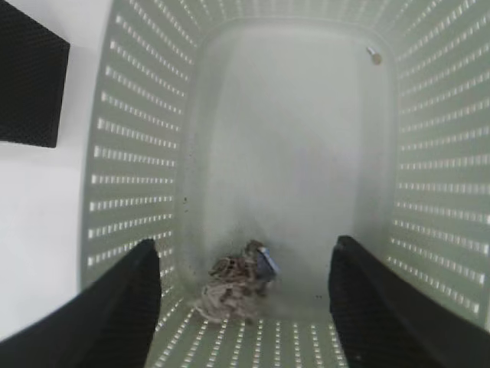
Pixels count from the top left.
Prompt: From the wrist cam's point of view, where is the pen holder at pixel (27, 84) relative to the gripper's aim, horizontally and vertically?
Response: Left: 0.119 metres, up: 0.029 metres.

Prompt: the crumpled paper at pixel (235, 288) less than 0.062 metres from the end effector fingertips
Answer yes or no.
Response: No.

Prompt: how far ahead of the gripper tips is the pen holder along its axis
Response: 0.117 metres.

